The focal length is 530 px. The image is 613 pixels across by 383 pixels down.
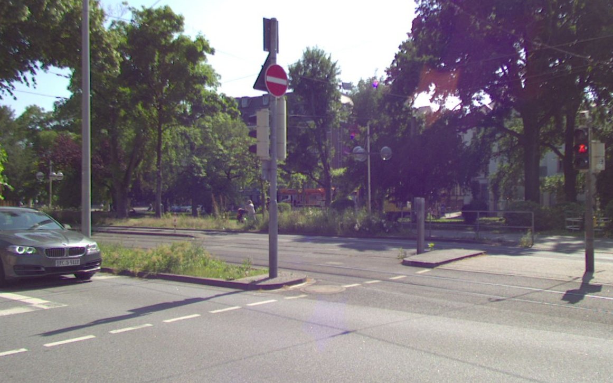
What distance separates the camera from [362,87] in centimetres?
5090

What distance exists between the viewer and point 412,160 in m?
29.4

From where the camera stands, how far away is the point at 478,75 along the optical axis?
2784cm

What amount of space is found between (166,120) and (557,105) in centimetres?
2454

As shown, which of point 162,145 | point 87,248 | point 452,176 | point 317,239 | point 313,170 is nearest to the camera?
point 87,248

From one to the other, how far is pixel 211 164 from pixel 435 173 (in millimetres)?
44594

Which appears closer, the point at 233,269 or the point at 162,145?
the point at 233,269

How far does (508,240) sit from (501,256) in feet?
18.4

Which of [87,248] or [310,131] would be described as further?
[310,131]

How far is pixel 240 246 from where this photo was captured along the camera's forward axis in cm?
1813

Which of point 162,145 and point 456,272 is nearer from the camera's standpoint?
point 456,272

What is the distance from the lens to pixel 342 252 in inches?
609

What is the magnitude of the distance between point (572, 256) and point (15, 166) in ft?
177

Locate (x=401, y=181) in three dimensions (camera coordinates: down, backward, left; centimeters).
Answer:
(-53, -2873, -525)

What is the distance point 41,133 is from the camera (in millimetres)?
66759

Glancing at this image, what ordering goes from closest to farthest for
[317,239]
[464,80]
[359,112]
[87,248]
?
[87,248] < [317,239] < [464,80] < [359,112]

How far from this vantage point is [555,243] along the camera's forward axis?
1695 cm

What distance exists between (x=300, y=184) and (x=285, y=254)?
58.4 meters

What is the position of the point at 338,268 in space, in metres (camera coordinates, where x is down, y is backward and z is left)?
(1.67, -11.81, -0.73)

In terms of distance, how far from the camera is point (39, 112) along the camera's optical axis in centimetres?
7352

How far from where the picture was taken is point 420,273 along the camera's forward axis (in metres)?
10.8

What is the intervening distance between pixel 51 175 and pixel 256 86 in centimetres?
4554

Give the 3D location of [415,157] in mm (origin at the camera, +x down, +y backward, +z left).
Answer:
(-1873, -29267, -6118)
